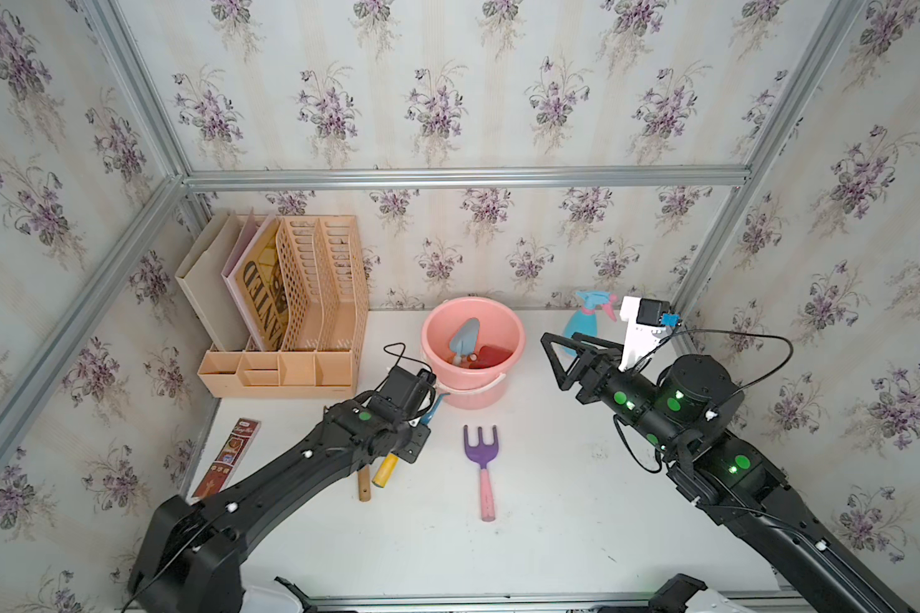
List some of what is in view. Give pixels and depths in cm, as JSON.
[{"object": "red shovel wooden handle", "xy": [488, 356], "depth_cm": 99.6}, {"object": "purple rake pink handle", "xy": [483, 452], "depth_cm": 95.4}, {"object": "pink plastic bucket", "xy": [471, 345], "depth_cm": 104.5}, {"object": "yellow lettered book", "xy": [261, 283], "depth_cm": 97.2}, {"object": "beige plastic file organizer", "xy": [323, 274], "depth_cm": 108.0}, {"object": "pink folder", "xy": [252, 232], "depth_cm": 94.8}]
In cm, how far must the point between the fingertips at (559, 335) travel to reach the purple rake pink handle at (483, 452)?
40.5
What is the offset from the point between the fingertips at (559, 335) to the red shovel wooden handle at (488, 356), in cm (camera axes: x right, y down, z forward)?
-6.7, 3.2, 36.4
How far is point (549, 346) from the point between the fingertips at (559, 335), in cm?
4.7
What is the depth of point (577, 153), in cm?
96.7
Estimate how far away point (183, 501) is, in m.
0.443
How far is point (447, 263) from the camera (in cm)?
117.6
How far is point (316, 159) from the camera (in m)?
0.963
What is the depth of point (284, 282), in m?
1.046
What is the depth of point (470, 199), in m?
1.046
